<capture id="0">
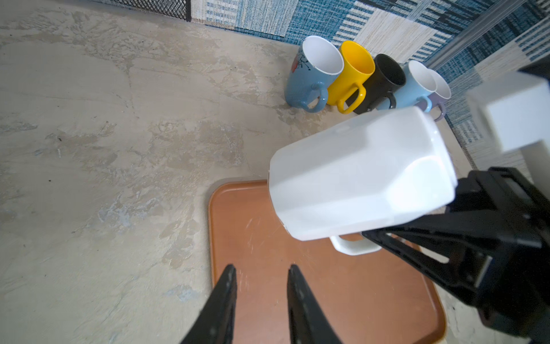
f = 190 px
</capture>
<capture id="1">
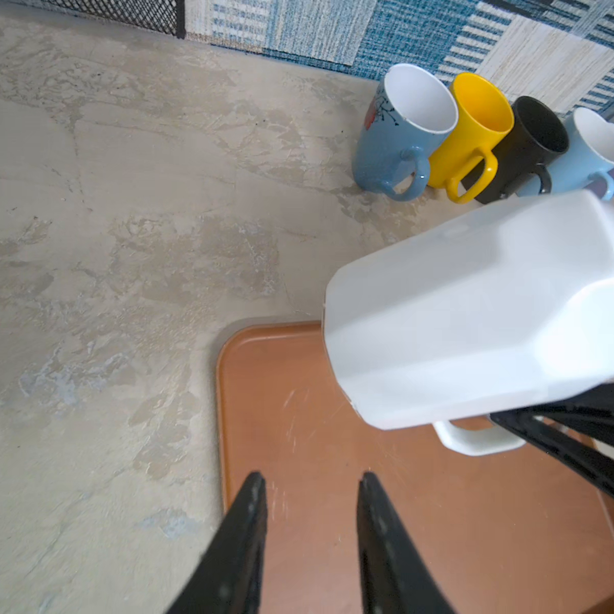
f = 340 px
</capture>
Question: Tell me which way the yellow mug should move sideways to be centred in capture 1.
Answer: Left.

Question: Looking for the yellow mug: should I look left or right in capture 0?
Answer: Right.

